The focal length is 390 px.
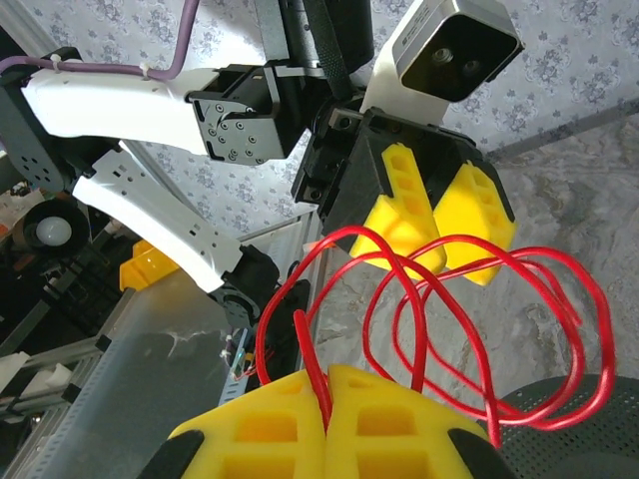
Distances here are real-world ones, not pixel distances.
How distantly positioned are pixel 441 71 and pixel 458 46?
0.047ft

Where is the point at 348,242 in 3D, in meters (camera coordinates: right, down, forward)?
(0.013, 0.001, 0.181)

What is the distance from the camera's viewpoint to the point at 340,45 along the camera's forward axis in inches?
9.32

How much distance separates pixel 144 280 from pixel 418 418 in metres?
0.978

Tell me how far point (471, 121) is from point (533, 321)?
387 mm

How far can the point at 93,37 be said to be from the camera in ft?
2.180

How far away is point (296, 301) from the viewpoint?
604mm

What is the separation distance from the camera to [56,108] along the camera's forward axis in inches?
13.86

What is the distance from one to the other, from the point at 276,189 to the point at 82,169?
0.431 m

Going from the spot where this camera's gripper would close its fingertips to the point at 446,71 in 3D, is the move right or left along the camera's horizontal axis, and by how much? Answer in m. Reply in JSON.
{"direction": "right", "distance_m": 0.060}

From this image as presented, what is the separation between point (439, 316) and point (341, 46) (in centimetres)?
34.3

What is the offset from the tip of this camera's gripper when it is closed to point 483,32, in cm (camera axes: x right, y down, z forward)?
(7.0, -12.6, 7.6)

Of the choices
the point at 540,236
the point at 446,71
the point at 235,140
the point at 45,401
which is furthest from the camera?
the point at 45,401

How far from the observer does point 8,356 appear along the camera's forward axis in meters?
0.913

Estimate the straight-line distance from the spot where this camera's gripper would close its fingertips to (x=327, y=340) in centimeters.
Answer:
45.2

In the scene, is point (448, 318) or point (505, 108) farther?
point (505, 108)

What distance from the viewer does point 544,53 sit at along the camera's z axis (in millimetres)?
582

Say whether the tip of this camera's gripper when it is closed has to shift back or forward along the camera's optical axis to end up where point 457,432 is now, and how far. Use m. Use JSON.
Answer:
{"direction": "back", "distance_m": 0.032}

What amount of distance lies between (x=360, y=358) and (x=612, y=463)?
27.6 centimetres

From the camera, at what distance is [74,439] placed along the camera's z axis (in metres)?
0.656

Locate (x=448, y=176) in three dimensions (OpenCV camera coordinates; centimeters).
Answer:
(7.0, -3.5, 21.3)

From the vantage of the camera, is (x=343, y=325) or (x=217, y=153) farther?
(x=343, y=325)

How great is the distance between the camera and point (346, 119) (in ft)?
0.688

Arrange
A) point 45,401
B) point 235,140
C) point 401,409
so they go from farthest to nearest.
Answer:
point 45,401 → point 235,140 → point 401,409

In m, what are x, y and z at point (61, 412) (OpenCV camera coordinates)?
(-0.495, 0.330, 0.736)

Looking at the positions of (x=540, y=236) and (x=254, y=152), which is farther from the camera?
(x=540, y=236)

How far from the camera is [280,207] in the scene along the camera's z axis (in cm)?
83.3
